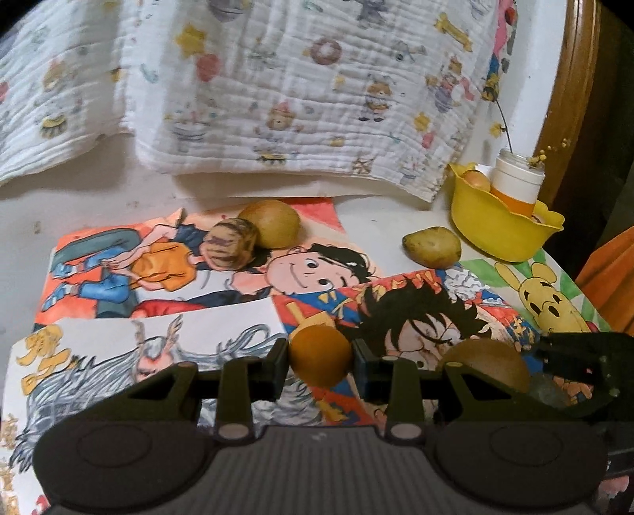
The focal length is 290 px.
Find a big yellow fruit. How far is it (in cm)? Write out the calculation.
Position in the image: (278, 222)
Edges: (269, 199), (269, 248)
Span in the image = 248 - 199 = 49 px
Physical span ≈ 5.3 cm
Depth = focal length × physical span / span in the image = 290 × 5.3 / 49 = 31.4 cm
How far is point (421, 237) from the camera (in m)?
0.336
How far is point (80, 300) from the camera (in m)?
0.204
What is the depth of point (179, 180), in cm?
28.1
